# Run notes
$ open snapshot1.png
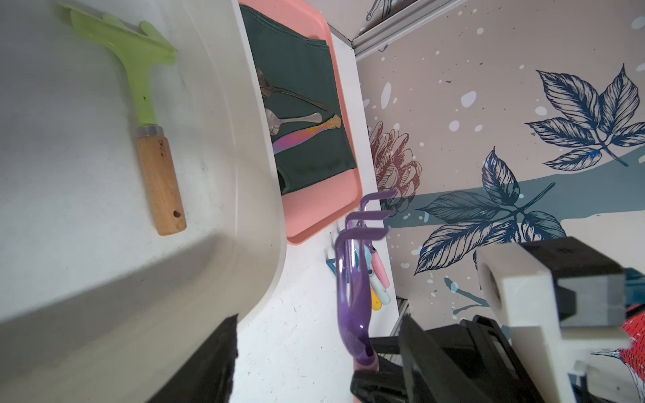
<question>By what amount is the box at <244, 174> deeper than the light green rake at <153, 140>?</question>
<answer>4.6cm</answer>
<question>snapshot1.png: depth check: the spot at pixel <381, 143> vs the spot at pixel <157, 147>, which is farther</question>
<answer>the spot at pixel <381, 143></answer>
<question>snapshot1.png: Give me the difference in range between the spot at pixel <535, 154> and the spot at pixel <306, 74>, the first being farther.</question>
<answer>8.5cm</answer>
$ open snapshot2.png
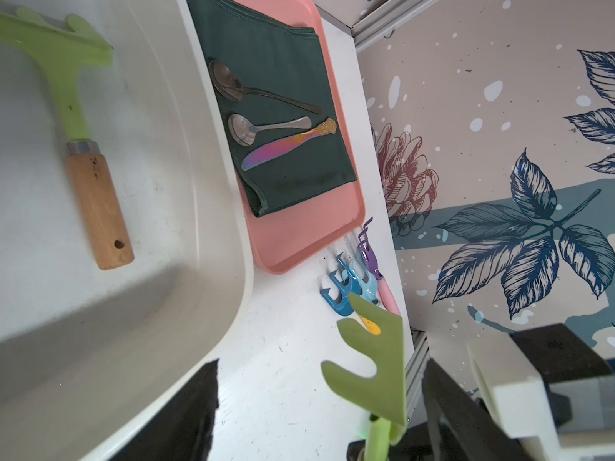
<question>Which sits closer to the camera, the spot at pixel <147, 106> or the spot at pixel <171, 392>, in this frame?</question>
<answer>the spot at pixel <171, 392></answer>
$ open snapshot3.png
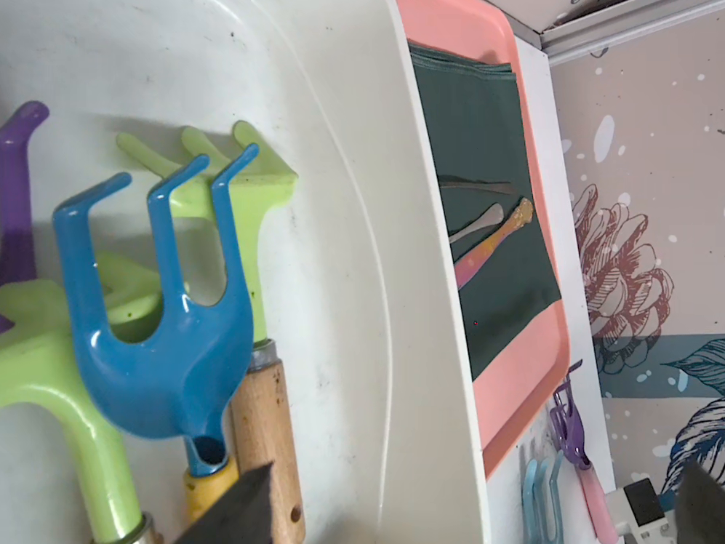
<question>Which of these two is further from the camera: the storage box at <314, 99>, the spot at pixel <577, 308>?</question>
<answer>the spot at pixel <577, 308></answer>
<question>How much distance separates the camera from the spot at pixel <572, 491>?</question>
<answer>53.4cm</answer>
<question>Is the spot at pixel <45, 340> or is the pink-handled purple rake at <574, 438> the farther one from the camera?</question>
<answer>the pink-handled purple rake at <574, 438></answer>
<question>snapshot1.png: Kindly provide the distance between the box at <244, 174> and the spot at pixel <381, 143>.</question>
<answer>53.8cm</answer>
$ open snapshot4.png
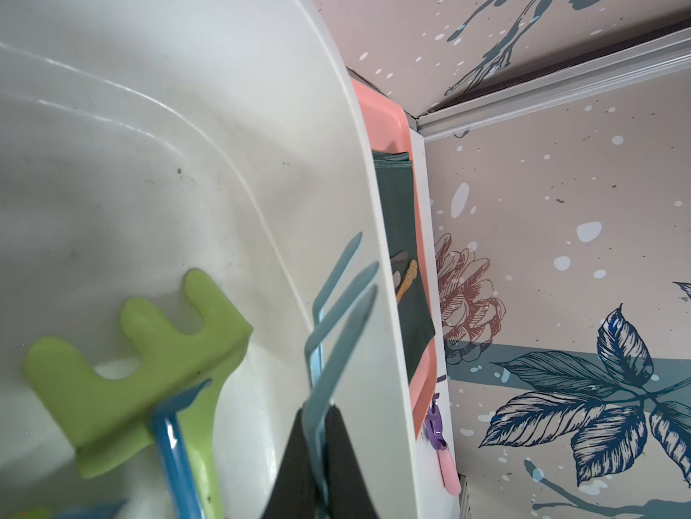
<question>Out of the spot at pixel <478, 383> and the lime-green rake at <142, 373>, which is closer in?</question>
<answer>the lime-green rake at <142, 373></answer>
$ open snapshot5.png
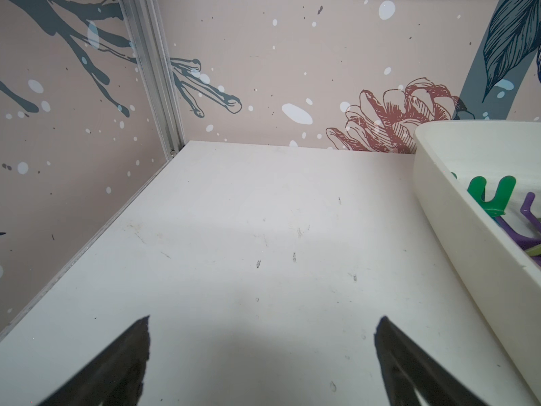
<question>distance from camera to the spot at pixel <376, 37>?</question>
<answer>35.9cm</answer>
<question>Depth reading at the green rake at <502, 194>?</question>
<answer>27.2cm</answer>
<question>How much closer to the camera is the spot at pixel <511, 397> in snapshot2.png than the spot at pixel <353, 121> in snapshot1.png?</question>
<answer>44.7cm</answer>
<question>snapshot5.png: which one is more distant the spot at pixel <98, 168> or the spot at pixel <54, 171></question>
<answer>the spot at pixel <98, 168></answer>
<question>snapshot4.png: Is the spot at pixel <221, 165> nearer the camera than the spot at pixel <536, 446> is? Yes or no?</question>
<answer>yes</answer>
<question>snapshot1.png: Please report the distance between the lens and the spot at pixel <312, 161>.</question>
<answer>39.0cm</answer>
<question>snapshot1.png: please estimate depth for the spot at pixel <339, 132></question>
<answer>47.3cm</answer>
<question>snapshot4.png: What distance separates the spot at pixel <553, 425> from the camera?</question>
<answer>60.6cm</answer>
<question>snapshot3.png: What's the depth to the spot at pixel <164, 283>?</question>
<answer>19.3cm</answer>
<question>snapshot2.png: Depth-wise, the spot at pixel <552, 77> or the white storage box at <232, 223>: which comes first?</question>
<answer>the white storage box at <232, 223></answer>
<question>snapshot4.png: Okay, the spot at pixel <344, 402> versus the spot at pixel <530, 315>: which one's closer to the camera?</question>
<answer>the spot at pixel <344, 402></answer>
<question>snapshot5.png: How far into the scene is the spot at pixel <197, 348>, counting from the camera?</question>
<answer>18.5cm</answer>
